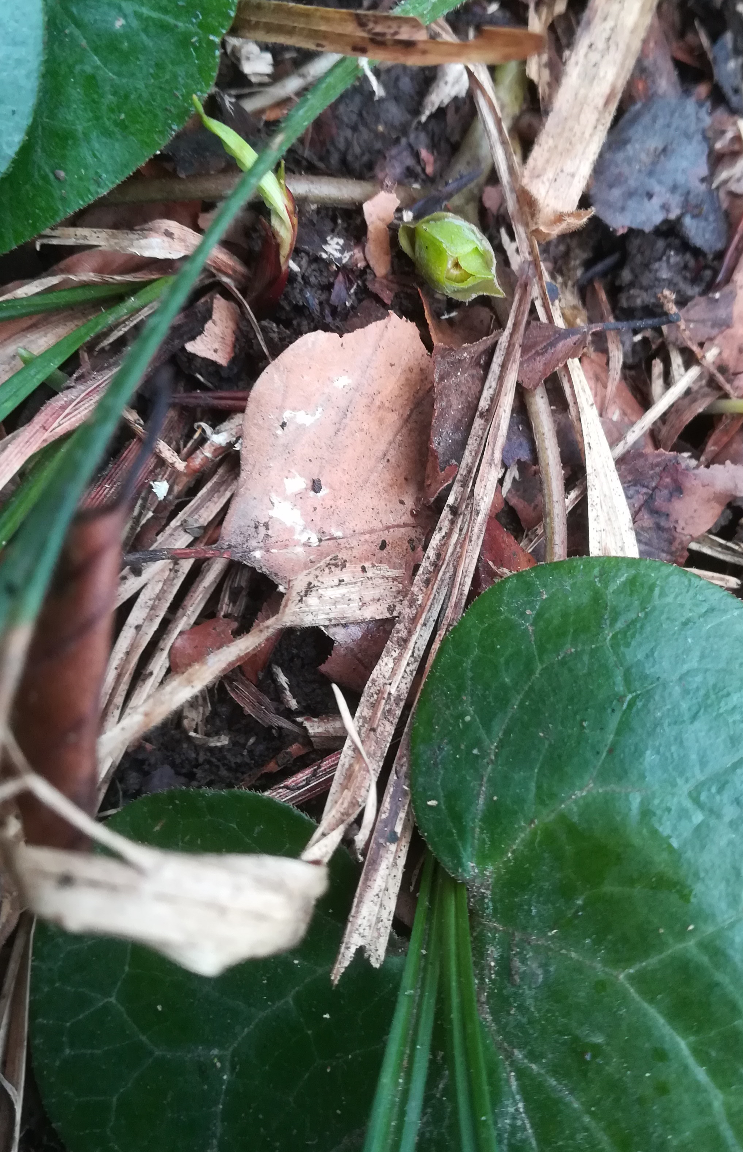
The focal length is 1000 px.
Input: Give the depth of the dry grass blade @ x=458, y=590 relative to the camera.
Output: 11.4cm
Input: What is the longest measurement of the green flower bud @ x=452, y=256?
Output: 1.4cm
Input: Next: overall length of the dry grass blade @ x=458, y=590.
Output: 7.8cm
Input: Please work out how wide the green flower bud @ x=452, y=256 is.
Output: 0.9cm
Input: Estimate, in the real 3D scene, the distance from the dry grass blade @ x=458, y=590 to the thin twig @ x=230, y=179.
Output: 5.6cm
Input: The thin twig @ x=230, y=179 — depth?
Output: 12.0cm
